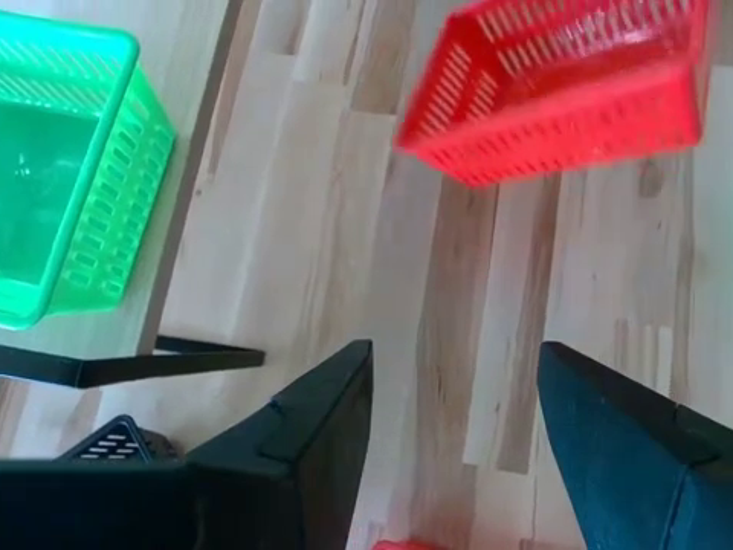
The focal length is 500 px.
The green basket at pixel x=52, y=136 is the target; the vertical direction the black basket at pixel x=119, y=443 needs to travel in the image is up.
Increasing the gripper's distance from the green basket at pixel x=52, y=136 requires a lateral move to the right.
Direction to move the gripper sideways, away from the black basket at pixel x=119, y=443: right.
